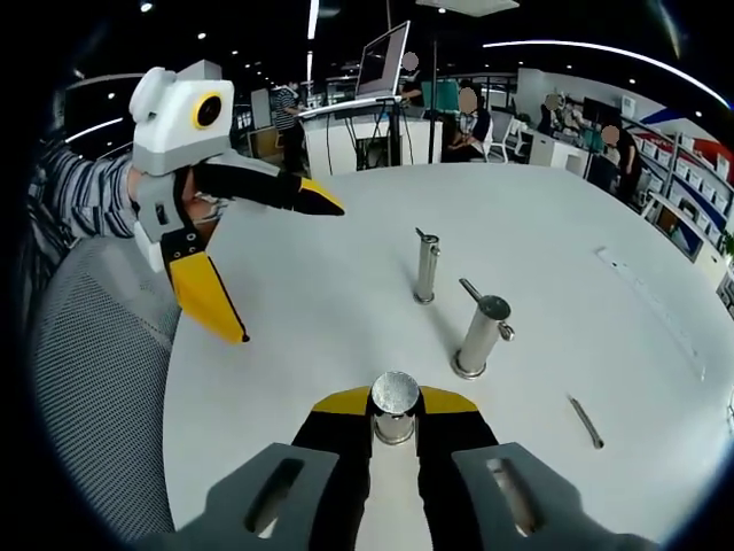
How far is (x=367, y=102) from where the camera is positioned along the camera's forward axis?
0.47 meters

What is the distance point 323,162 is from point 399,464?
2153mm

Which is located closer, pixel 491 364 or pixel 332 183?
pixel 491 364

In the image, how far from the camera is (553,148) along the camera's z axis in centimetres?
223.8

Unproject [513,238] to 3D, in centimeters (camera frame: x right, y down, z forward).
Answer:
(17.8, -5.8, 29.3)

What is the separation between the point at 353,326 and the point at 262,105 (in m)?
5.13

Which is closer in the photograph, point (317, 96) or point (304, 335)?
point (304, 335)

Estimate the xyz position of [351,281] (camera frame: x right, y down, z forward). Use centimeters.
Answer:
(-3.0, 0.1, 23.7)

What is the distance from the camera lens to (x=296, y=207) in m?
0.19

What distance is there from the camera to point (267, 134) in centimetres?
369.6

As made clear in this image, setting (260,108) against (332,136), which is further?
(260,108)

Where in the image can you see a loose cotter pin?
(585,421)

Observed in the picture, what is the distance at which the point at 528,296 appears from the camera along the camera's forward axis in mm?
212

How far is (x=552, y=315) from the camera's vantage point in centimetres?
19.2

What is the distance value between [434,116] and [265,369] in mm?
1920

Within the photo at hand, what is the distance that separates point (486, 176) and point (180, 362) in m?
0.65

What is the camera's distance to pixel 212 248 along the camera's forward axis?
30.4 centimetres

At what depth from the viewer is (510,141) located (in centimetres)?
283.9
